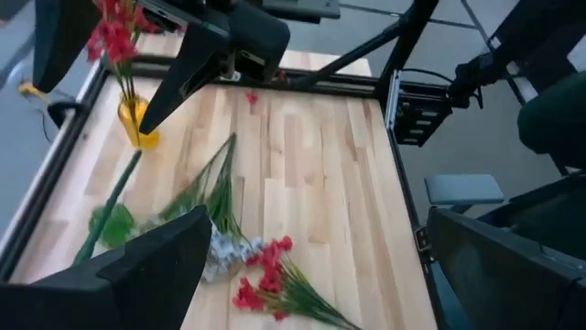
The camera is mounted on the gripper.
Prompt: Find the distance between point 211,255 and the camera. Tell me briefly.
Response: Around 513 mm.

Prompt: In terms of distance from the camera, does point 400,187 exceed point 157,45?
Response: no

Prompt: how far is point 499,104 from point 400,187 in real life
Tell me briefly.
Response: That's roughly 2227 mm.

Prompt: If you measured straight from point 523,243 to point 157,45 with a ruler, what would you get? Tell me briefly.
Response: Around 932 mm, point to point.

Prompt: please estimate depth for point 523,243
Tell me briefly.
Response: Somewhere near 76 mm.

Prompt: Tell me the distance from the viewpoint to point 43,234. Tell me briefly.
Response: It's roughly 516 mm from the lens.

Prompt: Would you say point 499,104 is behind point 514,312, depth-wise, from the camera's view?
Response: yes

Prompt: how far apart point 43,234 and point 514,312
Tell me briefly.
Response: Just about 671 mm.

